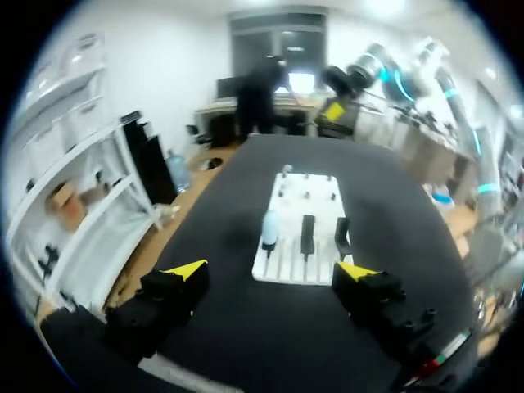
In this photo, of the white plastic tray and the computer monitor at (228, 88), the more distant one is the computer monitor.
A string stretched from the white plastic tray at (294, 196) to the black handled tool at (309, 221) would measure 4.6 in.
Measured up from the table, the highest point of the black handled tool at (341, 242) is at 1.6 in.
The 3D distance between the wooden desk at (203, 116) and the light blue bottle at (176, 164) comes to 43.9 in.
